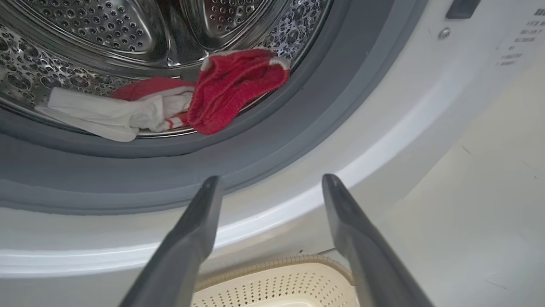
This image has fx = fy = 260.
Would you say the spot at 372,10 or the clothes located at 226,84 is farther from the camera? Reply in plain English.
Answer: Comparing how far the spot at 372,10 and the clothes located at 226,84 are from the camera, the farther is the clothes located at 226,84.
Depth to the spot at 386,227, please. (in m) A rough figure will do. Reply in plain English.
Answer: The camera's distance to the spot at 386,227 comes out to 0.53 meters.
Compare the depth of the spot at 32,247 and the spot at 454,165; which is closer to the camera? Reply in plain English.
Answer: Between the spot at 454,165 and the spot at 32,247, the nearer to the camera turns out to be the spot at 32,247.
how far away is the spot at 450,32 from the camera in this shot
(in m) A rough figure will do. Reply in plain English.
Answer: The distance between the lens and the spot at 450,32 is 0.16 meters.
Which sits in front relative to the camera, the spot at 344,200 or the spot at 122,178? Reply in plain English.
Answer: Comparing the spot at 344,200 with the spot at 122,178, the nearer to the camera is the spot at 344,200.
What distance separates the spot at 372,10 from the clothes located at 226,84, in m? A rough figure will do. Reply in plain English.
Answer: The clothes located at 226,84 lie at a distance from the spot at 372,10 of about 0.12 meters.
So how far is the spot at 344,200 from the spot at 386,227, in m? A rough figure will do. Reply in plain English.
Answer: The spot at 344,200 and the spot at 386,227 are 0.51 meters apart.
